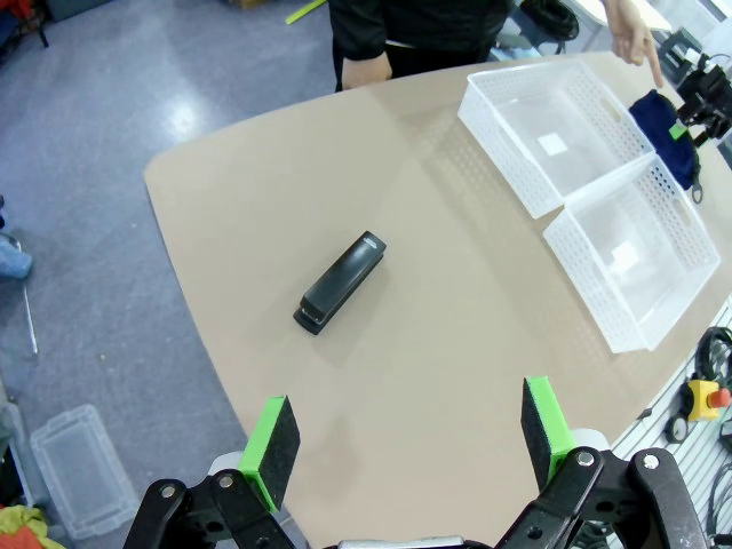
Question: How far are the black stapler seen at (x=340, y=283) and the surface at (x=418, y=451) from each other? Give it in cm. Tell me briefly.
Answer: Roughly 19.2 centimetres.

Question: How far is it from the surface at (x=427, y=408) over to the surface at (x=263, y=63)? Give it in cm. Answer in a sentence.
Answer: That's roughly 185.4 centimetres.

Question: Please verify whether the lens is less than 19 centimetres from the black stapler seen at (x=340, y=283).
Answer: No

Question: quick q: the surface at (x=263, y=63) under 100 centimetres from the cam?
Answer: No

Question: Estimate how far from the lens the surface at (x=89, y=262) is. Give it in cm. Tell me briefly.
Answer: Looks like 128.3 centimetres.

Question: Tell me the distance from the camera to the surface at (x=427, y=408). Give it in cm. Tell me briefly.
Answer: Around 42.1 centimetres.

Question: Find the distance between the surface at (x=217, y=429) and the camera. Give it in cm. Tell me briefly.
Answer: Estimated at 117.9 centimetres.

